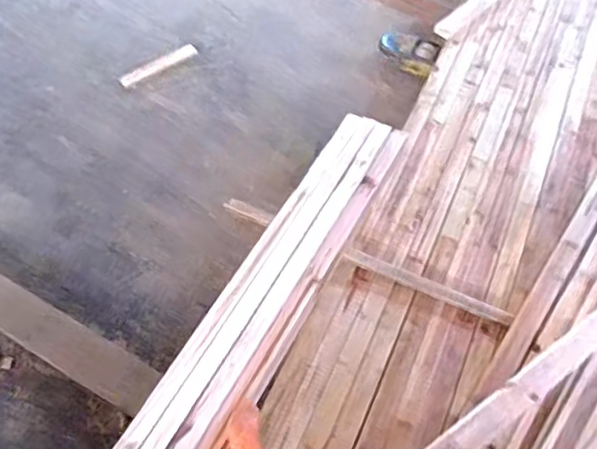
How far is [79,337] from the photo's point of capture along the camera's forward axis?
1446 millimetres

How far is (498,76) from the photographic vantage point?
1.446m

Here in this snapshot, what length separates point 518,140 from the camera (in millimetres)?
1322

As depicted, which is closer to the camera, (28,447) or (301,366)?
(301,366)

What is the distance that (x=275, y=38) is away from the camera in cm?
206.5

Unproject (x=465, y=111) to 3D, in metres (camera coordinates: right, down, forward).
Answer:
(0.396, -0.268, 1.375)

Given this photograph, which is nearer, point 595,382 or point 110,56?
point 595,382

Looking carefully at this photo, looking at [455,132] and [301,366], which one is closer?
[301,366]

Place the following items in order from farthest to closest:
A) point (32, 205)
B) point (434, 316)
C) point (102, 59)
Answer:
1. point (102, 59)
2. point (32, 205)
3. point (434, 316)

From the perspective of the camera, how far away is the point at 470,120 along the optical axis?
1359 mm

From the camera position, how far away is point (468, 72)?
145.6cm

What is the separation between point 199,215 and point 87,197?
0.359 metres

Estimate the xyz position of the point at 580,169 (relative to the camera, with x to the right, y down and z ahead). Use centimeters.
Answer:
(61.4, -11.9, 126.8)

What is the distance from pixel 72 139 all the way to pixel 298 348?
1165 mm

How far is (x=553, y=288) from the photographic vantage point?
41.91 inches

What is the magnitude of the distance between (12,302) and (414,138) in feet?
3.527

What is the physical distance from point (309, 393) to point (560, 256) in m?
0.548

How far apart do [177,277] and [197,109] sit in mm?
612

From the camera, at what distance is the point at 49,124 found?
1845mm

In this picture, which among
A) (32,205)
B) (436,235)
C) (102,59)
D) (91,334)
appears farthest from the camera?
(102,59)

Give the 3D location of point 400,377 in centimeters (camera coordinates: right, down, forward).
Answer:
(17.8, 26.6, 101.4)

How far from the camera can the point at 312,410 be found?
98.2cm

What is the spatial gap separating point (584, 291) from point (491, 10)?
88.5 cm
